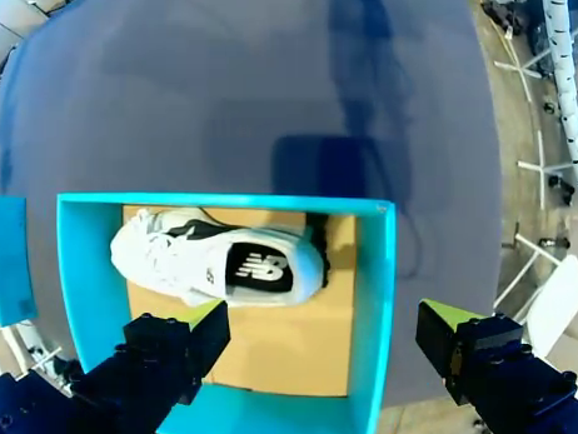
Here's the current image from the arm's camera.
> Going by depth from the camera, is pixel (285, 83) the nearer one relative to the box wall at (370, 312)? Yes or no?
No
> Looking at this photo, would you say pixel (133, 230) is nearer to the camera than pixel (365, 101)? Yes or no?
Yes
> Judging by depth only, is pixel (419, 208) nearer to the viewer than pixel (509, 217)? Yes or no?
Yes
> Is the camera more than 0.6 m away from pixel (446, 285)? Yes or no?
No
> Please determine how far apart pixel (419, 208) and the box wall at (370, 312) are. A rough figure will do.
0.17 m
